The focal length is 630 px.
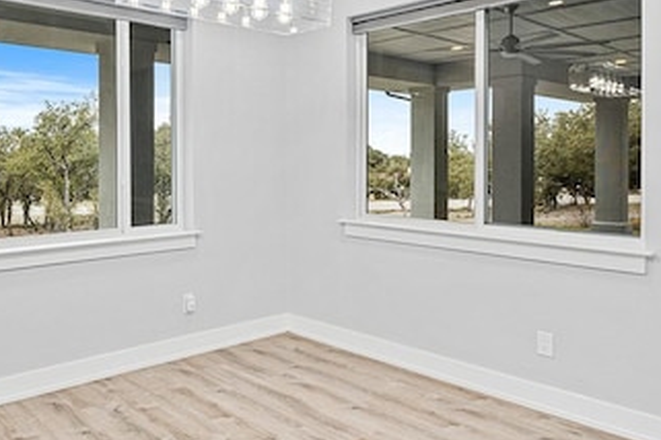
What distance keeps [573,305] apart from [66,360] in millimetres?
2701

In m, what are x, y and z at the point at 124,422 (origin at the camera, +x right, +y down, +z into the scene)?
(-1.02, 1.00, 3.08)

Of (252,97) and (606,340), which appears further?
(252,97)

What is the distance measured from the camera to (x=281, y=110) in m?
4.70

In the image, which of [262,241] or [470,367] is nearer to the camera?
[470,367]

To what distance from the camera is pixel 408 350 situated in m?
4.18

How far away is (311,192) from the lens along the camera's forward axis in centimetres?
460

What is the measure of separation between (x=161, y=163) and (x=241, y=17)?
1654 mm

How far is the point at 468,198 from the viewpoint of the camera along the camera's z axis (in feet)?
13.2

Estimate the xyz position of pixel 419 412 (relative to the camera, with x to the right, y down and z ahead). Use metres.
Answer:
(0.42, 0.97, 3.50)

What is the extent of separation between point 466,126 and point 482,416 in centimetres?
162

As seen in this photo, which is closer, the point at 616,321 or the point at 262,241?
the point at 616,321

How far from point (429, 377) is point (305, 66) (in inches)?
87.5

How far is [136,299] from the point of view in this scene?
12.5 feet

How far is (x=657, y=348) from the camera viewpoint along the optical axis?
3.29m

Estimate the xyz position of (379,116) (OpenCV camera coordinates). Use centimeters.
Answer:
(31, -72, 444)

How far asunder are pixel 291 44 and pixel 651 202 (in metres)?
2.50

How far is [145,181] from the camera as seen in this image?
393 cm

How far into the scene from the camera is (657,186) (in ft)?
10.6

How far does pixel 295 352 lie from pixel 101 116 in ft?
6.59

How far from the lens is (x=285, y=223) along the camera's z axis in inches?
188
